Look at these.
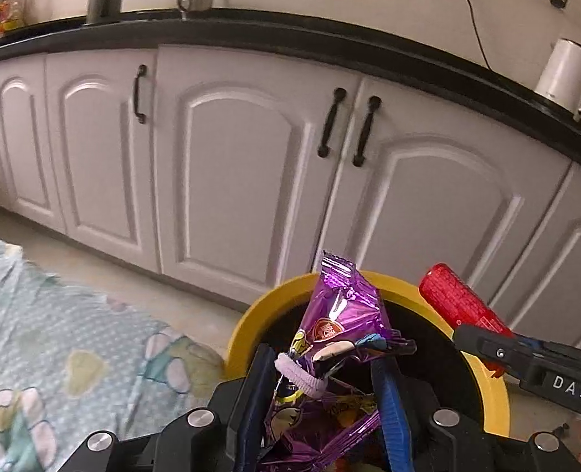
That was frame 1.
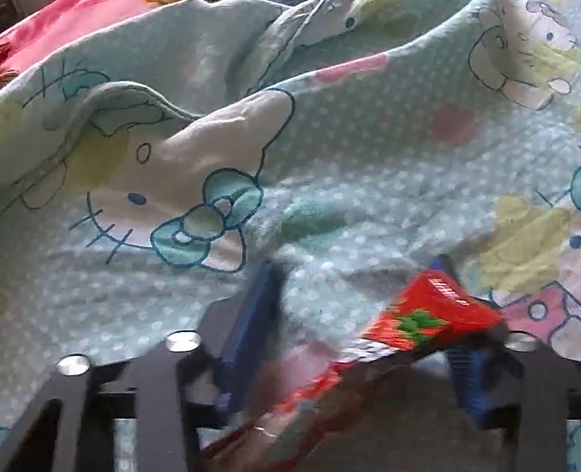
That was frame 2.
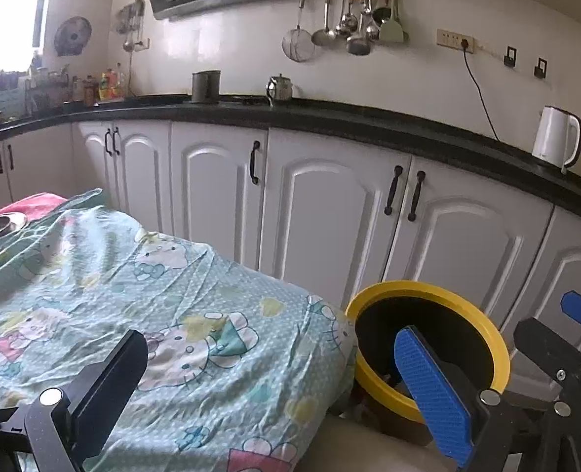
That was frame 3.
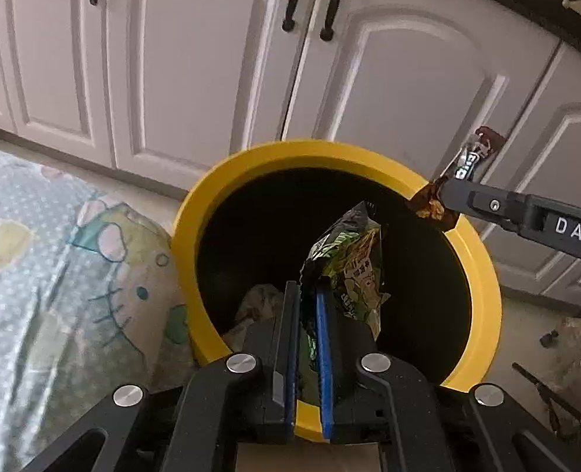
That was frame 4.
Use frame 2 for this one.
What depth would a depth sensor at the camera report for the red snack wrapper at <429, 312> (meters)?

around 0.090 meters

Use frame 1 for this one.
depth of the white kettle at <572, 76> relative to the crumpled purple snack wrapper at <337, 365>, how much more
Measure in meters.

around 0.516 meters

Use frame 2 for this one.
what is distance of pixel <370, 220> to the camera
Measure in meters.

around 0.133 meters

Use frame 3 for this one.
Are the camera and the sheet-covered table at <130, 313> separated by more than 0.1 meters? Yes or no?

yes

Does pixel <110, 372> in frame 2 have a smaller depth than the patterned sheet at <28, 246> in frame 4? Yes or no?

yes

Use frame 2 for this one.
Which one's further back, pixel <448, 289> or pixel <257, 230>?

pixel <257, 230>

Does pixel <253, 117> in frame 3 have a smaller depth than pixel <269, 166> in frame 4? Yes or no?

no

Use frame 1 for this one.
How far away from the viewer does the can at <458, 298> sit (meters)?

around 0.210 meters

